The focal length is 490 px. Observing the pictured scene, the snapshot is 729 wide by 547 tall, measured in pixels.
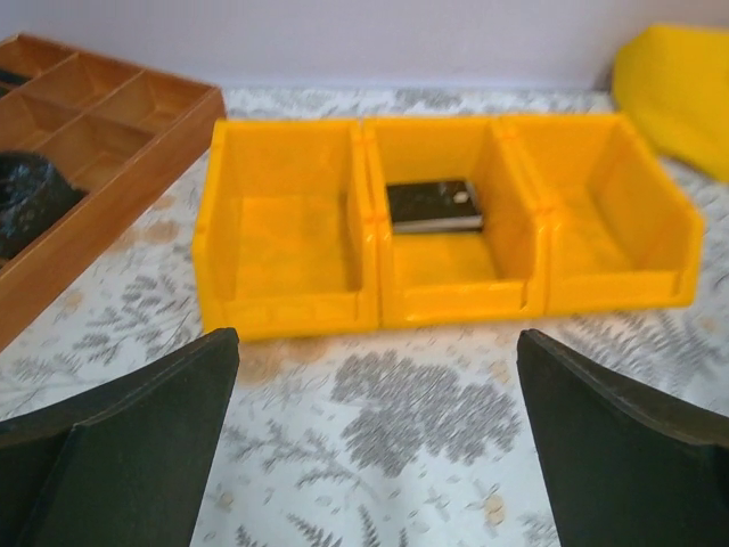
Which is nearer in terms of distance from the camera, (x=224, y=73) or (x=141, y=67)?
(x=141, y=67)

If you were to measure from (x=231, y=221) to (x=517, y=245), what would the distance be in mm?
226

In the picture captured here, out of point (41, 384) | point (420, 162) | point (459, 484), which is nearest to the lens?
point (459, 484)

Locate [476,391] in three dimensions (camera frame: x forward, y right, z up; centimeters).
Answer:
(34.3, 8.0, -8.3)

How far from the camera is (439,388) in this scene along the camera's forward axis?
1.128ft

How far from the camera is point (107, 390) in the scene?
3.85 inches

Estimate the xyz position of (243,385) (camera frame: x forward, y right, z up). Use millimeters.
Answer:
(343, -84, -78)

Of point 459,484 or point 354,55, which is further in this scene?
point 354,55

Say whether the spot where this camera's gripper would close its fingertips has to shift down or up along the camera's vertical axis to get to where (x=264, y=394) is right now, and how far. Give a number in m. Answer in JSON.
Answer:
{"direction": "down", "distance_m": 0.063}

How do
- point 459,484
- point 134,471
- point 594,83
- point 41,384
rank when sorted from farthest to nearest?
1. point 594,83
2. point 41,384
3. point 459,484
4. point 134,471

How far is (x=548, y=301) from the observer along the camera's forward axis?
346 mm

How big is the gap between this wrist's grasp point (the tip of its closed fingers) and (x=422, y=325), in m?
0.199

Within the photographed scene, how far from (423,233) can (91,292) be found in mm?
274

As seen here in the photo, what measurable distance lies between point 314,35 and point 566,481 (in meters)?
0.566

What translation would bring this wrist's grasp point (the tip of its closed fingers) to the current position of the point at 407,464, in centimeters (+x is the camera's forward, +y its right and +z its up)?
(16.1, 2.3, -10.2)

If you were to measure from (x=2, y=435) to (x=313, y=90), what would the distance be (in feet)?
1.843

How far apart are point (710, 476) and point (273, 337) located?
0.297m

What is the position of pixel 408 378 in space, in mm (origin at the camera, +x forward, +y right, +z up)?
(348, 32, -75)

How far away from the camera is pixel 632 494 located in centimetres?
8.1

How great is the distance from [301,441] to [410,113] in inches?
15.32

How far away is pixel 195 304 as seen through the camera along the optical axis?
38.6cm

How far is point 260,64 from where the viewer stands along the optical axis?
0.589 metres

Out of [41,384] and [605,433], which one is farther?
[41,384]

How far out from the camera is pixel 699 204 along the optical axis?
18.59 inches

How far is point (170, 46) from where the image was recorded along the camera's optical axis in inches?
22.45

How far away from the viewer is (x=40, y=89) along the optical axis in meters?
0.495

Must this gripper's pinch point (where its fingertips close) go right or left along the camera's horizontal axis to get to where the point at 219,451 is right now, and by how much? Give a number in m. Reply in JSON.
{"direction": "left", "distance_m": 0.097}
